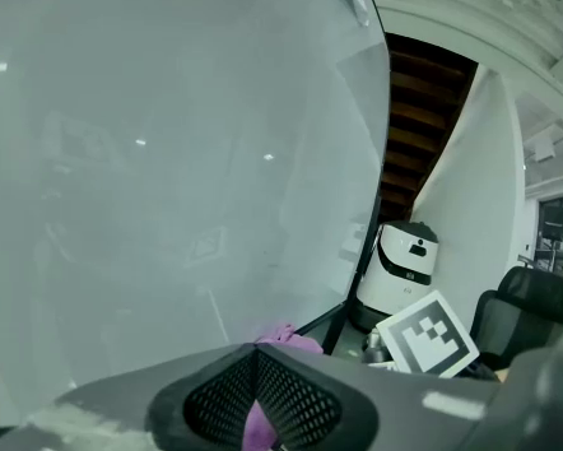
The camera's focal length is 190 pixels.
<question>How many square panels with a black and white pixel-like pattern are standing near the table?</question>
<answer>There is one such panel.</answer>
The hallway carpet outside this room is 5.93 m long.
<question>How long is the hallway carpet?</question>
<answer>5.93 m</answer>
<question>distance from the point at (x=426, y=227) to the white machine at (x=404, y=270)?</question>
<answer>0.44 metres</answer>
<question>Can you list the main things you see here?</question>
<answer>Whiteboard, white robot-like machine, patterned marker, black chair, pink cloth-like item, table, gripper, wooden stairs</answer>
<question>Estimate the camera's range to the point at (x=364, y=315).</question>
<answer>1.56 metres</answer>
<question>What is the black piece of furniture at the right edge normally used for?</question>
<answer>It's a chair, so it's normally used for sitting on.</answer>
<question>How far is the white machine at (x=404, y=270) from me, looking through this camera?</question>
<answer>1.54 metres</answer>
